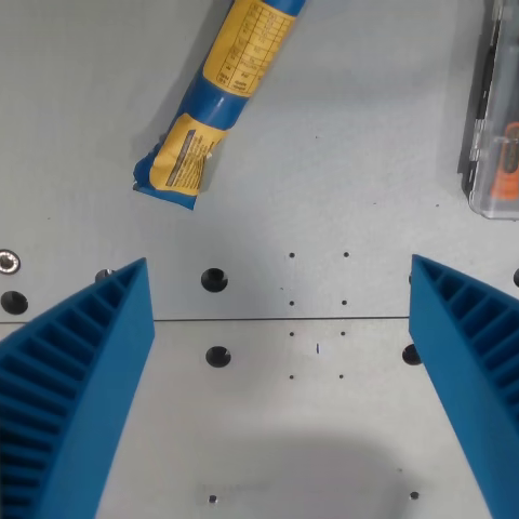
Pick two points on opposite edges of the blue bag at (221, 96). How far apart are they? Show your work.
Physical size ≈ 3.1 cm
Edge pixels: (193, 80), (243, 108)
Size in the image = √((243 - 193)² + (108 - 80)²) = 57 px
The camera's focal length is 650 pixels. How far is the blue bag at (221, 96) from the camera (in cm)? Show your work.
Depth = focal length · physical size / size in the image = 650 · 3.1 / 57 = 35.4 cm
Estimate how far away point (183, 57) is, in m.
0.380
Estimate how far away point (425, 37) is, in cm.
37.8
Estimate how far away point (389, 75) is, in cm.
38.7
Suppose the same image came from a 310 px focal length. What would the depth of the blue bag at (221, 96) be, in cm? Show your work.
Depth = focal length · physical size / size in the image = 310 · 3.1 / 57 = 16.9 cm
